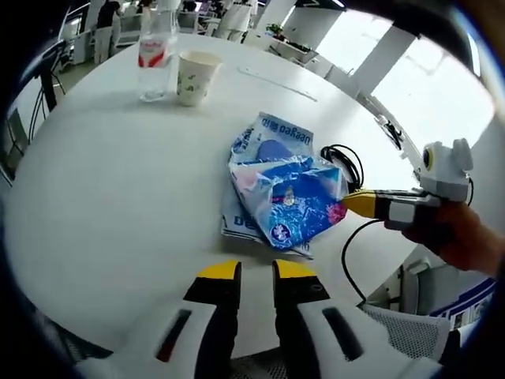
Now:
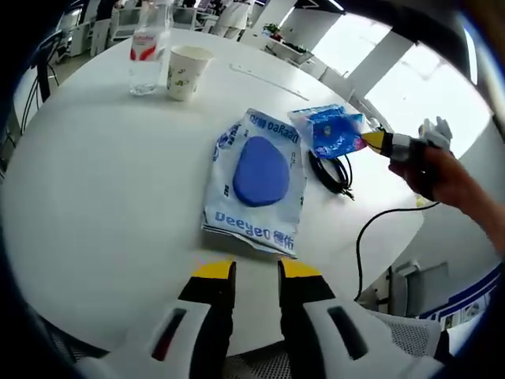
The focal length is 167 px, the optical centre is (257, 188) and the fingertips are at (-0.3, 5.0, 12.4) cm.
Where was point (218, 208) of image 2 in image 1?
[236, 213]
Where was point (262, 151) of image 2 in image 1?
[275, 154]
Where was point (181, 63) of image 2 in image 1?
[191, 69]
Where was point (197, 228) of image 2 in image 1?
[216, 233]
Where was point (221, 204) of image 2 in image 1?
[239, 209]
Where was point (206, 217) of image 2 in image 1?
[225, 222]
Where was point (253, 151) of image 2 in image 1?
[267, 154]
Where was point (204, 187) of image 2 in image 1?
[221, 192]
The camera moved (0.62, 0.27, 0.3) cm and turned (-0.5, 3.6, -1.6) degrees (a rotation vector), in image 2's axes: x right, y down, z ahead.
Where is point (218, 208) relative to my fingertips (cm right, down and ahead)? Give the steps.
In image 1: (236, 213)
Lens distortion: small
Without the rotation = (236, 213) rotated by (0.5, -3.6, 1.6) degrees = (225, 211)
Disparity in x = 225 - 218 = 7 px, too small to triangulate
Depth: about 15.3 cm
Right of the camera = (x - centre x) * depth / focal length = (218 - 257) * 15.3 / 167 = -3.6 cm
Down from the camera = (y - centre y) * depth / focal length = (208 - 188) * 15.3 / 167 = 1.8 cm
Offset = (right, down, depth) - fingertips = (-3.6, 1.8, 15.3) - (-0.3, 5.0, 12.4) = (-3.3, -3.2, 2.9) cm
Is that point where the fingertips would close? no
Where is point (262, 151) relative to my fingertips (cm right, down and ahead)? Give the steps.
In image 1: (275, 154)
Lens distortion: small
Without the rotation = (275, 154) rotated by (0.5, -3.6, 1.6) degrees = (265, 153)
Disparity in x = 265 - 262 = 3 px, too small to triangulate
Depth: about 22.8 cm
Right of the camera = (x - centre x) * depth / focal length = (262 - 257) * 22.8 / 167 = 0.7 cm
Down from the camera = (y - centre y) * depth / focal length = (151 - 188) * 22.8 / 167 = -5.1 cm
Offset = (right, down, depth) - fingertips = (0.7, -5.1, 22.8) - (-0.3, 5.0, 12.4) = (1.0, -10.1, 10.4) cm
Is that point where the fingertips would close? no
